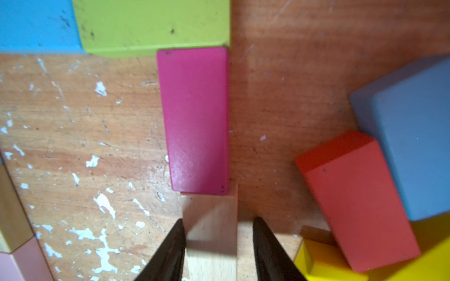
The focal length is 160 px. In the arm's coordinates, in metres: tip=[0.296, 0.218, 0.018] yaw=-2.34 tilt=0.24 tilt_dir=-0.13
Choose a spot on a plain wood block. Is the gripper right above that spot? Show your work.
Plain wood block: pixel (211, 233)
Spot straight below the gripper: (221, 227)
Error right in the picture ≈ -0.005 m
Error up in the picture ≈ 0.005 m (measured parallel to the ground, though from here the point appears below the landing spot)
Picture right, in the arm's axes = (cos(yaw), sin(yaw)) = (cos(-2.34), sin(-2.34)) = (-0.696, -0.718)
Picture up, in the arm's axes = (-sin(yaw), cos(yaw)) = (0.718, -0.696)
Move = error right × picture right + error up × picture up = -0.005 × (-0.696, -0.718) + 0.005 × (0.718, -0.696) = (0.007, 0.000) m
Target = tip + move = (0.296, 0.218) + (0.007, 0.000) = (0.303, 0.218) m
Length of the move = √(0.007² + 0.000²) = 0.007 m
Lined up (within 0.02 m)? 0.007 < 0.02, so yes
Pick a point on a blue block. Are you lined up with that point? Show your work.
Blue block: pixel (36, 24)
Spot straight below the gripper: (221, 227)
Error right in the picture ≈ -0.079 m
Error up in the picture ≈ 0.099 m
Picture right, in the arm's axes = (cos(yaw), sin(yaw)) = (cos(-2.34), sin(-2.34)) = (-0.696, -0.718)
Picture up, in the arm's axes = (-sin(yaw), cos(yaw)) = (0.718, -0.696)
Move = error right × picture right + error up × picture up = -0.079 × (-0.696, -0.718) + 0.099 × (0.718, -0.696) = (0.126, -0.012) m
Target = tip + move = (0.296, 0.218) + (0.126, -0.012) = (0.422, 0.206) m
Length of the move = √(0.126² + (-0.012)²) = 0.127 m
Lined up (within 0.02 m)? 0.127 ≥ 0.02, so no
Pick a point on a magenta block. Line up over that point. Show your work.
Magenta block: pixel (197, 121)
Spot straight below the gripper: (221, 227)
Error right in the picture ≈ -0.010 m
Error up in the picture ≈ 0.062 m
Picture right, in the arm's axes = (cos(yaw), sin(yaw)) = (cos(-2.34), sin(-2.34)) = (-0.696, -0.718)
Picture up, in the arm's axes = (-sin(yaw), cos(yaw)) = (0.718, -0.696)
Move = error right × picture right + error up × picture up = -0.010 × (-0.696, -0.718) + 0.062 × (0.718, -0.696) = (0.051, -0.036) m
Target = tip + move = (0.296, 0.218) + (0.051, -0.036) = (0.347, 0.182) m
Length of the move = √(0.051² + (-0.036)²) = 0.062 m
Already lined up (within 0.02 m)? 0.062 ≥ 0.02, so no
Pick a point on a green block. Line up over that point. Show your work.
Green block: pixel (151, 24)
Spot straight below the gripper: (221, 227)
Error right in the picture ≈ -0.027 m
Error up in the picture ≈ 0.097 m
Picture right, in the arm's axes = (cos(yaw), sin(yaw)) = (cos(-2.34), sin(-2.34)) = (-0.696, -0.718)
Picture up, in the arm's axes = (-sin(yaw), cos(yaw)) = (0.718, -0.696)
Move = error right × picture right + error up × picture up = -0.027 × (-0.696, -0.718) + 0.097 × (0.718, -0.696) = (0.088, -0.048) m
Target = tip + move = (0.296, 0.218) + (0.088, -0.048) = (0.384, 0.170) m
Length of the move = √(0.088² + (-0.048)²) = 0.100 m
Already lined up (within 0.02 m)? 0.100 ≥ 0.02, so no
